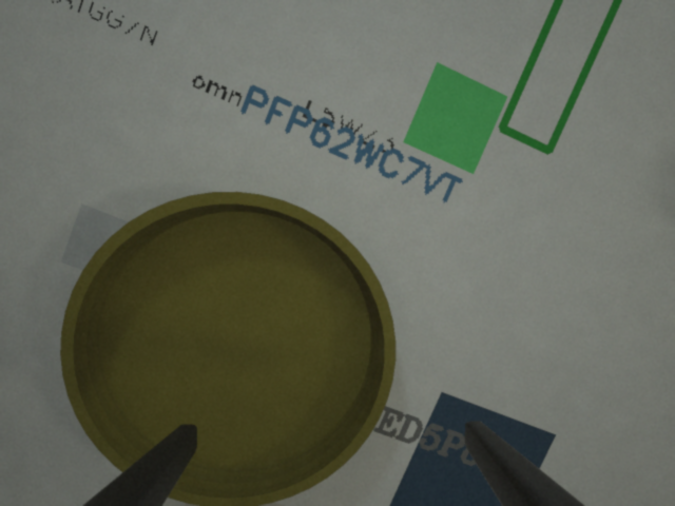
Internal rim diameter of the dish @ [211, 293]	12.3 centimeters
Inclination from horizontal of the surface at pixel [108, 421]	80 degrees
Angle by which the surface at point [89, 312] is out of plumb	10 degrees
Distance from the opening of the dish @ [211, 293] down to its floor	1.6 centimeters
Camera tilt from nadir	8 degrees
